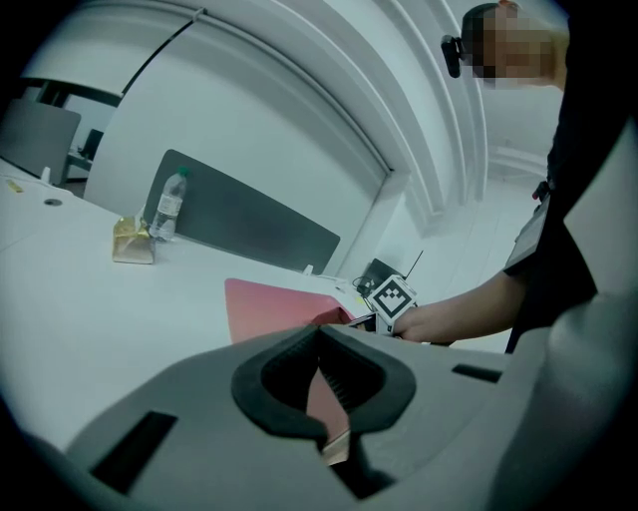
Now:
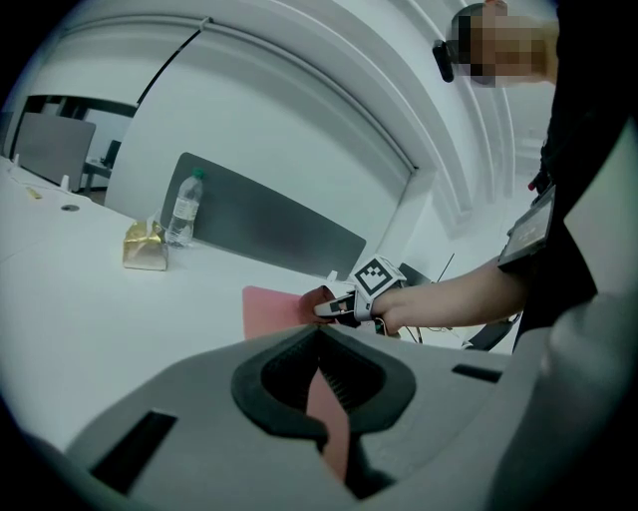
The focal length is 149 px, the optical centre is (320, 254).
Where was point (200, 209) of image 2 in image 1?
[183, 205]
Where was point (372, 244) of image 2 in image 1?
[346, 240]
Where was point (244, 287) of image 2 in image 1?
[226, 280]
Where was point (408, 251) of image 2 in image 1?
[380, 247]
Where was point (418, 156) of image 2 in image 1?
[394, 159]
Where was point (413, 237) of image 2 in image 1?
[385, 235]
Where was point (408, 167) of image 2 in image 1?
[384, 169]
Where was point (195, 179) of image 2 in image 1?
[180, 176]
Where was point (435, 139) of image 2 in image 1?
[411, 144]
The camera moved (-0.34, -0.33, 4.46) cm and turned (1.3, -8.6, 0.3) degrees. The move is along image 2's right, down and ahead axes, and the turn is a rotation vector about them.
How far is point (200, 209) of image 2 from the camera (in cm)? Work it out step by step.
Same point in image 1: (183, 205)
Lens distortion: too large to triangulate
Estimated depth ≈ 37.4 cm
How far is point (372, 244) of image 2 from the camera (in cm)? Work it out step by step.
Same point in image 1: (346, 240)
Lens distortion: small
With the camera's turn undone = (346, 240) rotated by (-1.3, 8.6, -0.3) degrees = (370, 243)
Disparity in x = 370 − 372 = -2 px, too small to triangulate
Estimated depth ≈ 115.1 cm
